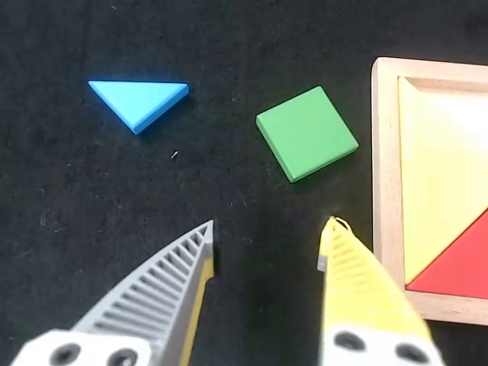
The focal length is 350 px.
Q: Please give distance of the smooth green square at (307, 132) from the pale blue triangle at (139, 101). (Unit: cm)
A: 8.0 centimeters
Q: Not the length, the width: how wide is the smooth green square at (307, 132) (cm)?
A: 3.5 centimeters
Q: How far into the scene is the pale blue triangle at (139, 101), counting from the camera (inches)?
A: 6.4 inches
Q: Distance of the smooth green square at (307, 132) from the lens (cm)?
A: 15.9 centimeters
